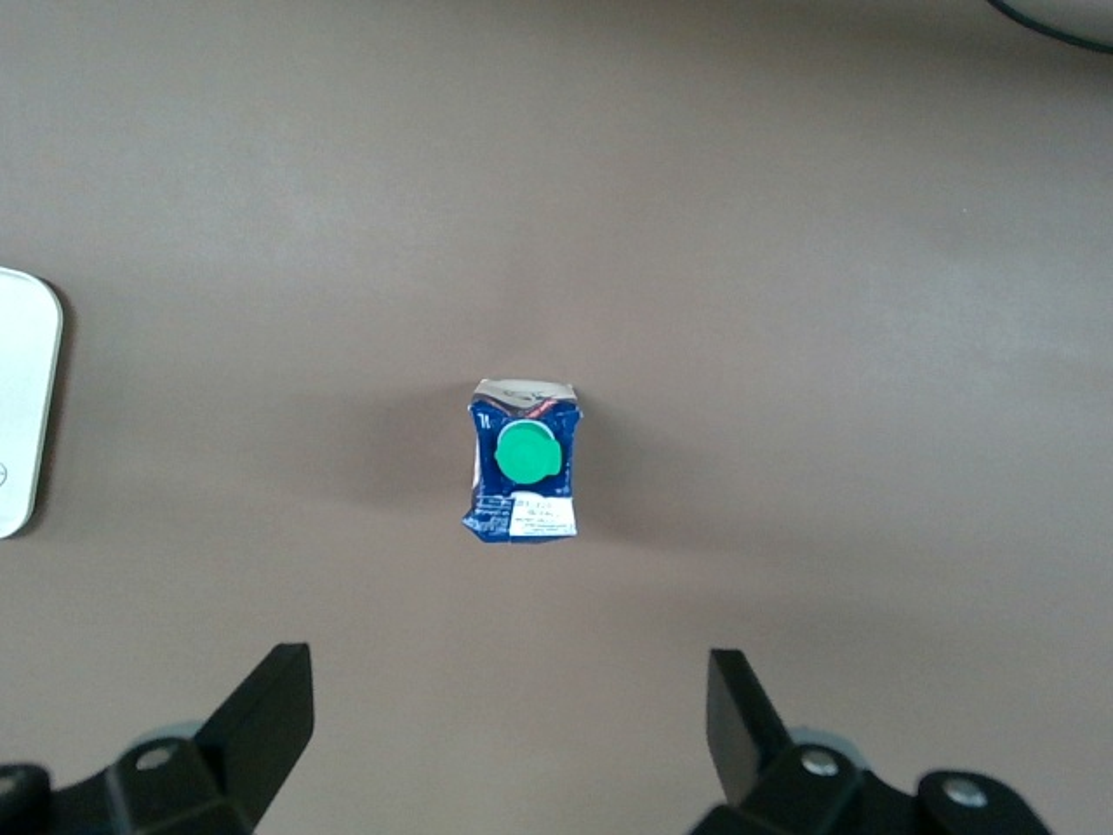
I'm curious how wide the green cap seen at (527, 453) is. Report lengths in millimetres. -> About 33 millimetres
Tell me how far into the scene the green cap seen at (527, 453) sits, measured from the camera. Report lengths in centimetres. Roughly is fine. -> About 35 centimetres
